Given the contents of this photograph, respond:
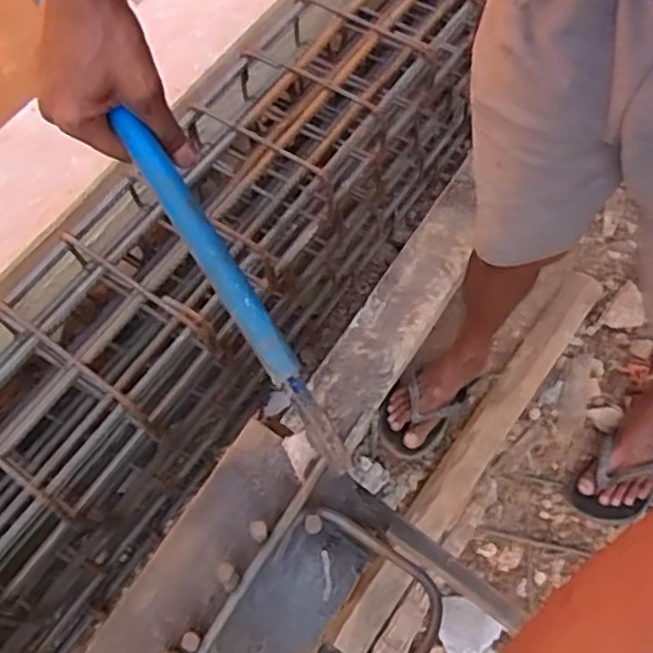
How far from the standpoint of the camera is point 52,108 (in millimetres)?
477

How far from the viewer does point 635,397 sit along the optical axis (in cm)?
128.8

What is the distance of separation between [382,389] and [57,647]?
67.8 centimetres

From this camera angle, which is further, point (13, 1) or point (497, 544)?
point (13, 1)

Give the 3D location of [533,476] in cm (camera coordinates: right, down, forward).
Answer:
(37.2, 26.9, 124.1)

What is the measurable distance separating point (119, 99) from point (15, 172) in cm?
57.6

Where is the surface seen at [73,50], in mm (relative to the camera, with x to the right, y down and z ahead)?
(-165, -180, 452)

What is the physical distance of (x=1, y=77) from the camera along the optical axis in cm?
134.7

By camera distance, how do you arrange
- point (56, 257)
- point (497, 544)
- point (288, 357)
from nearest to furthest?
1. point (288, 357)
2. point (56, 257)
3. point (497, 544)

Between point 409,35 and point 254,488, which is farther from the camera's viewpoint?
point 409,35

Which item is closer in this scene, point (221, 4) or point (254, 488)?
point (254, 488)

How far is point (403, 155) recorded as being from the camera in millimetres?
1174

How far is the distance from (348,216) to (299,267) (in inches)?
4.92

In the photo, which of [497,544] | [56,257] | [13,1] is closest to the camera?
[56,257]

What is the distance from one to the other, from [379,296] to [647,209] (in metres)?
0.741

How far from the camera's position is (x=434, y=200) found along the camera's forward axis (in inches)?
55.90

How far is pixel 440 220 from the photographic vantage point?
1.383 meters

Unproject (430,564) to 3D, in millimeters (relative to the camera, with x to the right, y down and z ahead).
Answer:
(88, 201, 583)

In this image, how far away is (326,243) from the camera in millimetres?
1115

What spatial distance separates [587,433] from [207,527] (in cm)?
99.2

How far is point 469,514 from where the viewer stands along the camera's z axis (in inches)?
47.36

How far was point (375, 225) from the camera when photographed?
48.42 inches

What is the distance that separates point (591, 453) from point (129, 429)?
82.4 centimetres
